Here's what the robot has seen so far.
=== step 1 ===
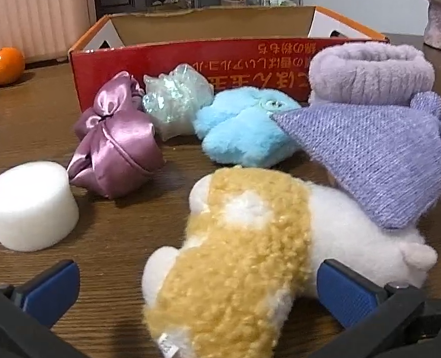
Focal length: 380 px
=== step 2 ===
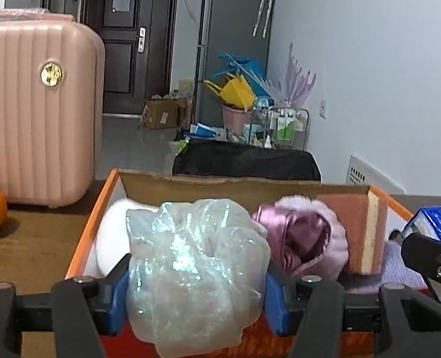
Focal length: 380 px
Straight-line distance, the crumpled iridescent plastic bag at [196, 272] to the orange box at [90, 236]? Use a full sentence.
distance from the crumpled iridescent plastic bag at [196, 272] to the orange box at [90, 236] is roughly 7.1 inches
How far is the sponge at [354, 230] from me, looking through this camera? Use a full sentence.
The depth of the sponge at [354, 230] is 12.7 inches.
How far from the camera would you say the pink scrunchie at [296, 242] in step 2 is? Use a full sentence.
The z-distance from the camera to the pink scrunchie at [296, 242] in step 2 is 10.9 inches.
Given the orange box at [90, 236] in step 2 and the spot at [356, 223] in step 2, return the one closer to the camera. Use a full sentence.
The nearer to the camera, of the orange box at [90, 236] in step 2 and the spot at [356, 223] in step 2, is the orange box at [90, 236] in step 2.
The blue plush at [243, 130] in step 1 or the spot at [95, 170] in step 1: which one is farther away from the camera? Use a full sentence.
Comparing the spot at [95, 170] in step 1 and the blue plush at [243, 130] in step 1, the more distant object is the blue plush at [243, 130] in step 1.
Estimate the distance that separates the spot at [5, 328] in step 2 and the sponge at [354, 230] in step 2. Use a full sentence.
The actual distance between the spot at [5, 328] in step 2 and the sponge at [354, 230] in step 2 is close to 11.9 inches.
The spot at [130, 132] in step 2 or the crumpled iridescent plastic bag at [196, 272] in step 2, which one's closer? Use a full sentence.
Of the crumpled iridescent plastic bag at [196, 272] in step 2 and the spot at [130, 132] in step 2, the one in front from the camera's view is the crumpled iridescent plastic bag at [196, 272] in step 2.
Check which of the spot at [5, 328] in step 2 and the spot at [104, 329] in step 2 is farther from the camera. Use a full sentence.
In terms of distance to the camera, between the spot at [5, 328] in step 2 and the spot at [104, 329] in step 2 the larger belongs to the spot at [104, 329] in step 2.
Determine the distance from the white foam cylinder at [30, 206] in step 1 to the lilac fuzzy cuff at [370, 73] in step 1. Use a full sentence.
The Euclidean distance from the white foam cylinder at [30, 206] in step 1 to the lilac fuzzy cuff at [370, 73] in step 1 measures 8.7 inches.
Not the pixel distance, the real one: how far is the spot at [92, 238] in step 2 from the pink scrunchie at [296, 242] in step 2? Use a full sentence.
The vector from the spot at [92, 238] in step 2 to the pink scrunchie at [296, 242] in step 2 has a length of 6.1 inches.
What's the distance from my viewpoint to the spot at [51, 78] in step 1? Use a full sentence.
The depth of the spot at [51, 78] in step 1 is 19.1 inches.
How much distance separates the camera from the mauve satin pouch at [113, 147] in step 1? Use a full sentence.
The mauve satin pouch at [113, 147] in step 1 is at a depth of 9.1 inches.
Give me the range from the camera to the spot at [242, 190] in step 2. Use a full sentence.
From the lens, the spot at [242, 190] in step 2 is about 17.7 inches away.
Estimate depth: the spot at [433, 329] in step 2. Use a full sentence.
From where the picture was taken, the spot at [433, 329] in step 2 is about 3.1 inches away.
